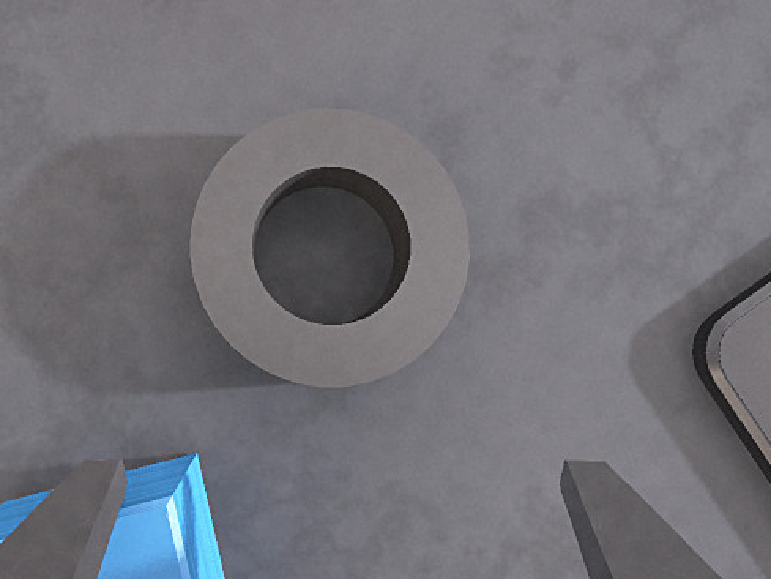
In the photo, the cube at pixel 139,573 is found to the left of the gripper.
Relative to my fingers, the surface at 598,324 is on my right.
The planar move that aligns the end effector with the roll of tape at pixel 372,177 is 0.6 cm right and 2.8 cm up.
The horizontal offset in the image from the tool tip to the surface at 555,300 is 5.0 cm right.
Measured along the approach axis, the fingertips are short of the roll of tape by 5.2 cm.
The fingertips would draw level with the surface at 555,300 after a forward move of 5.7 cm.
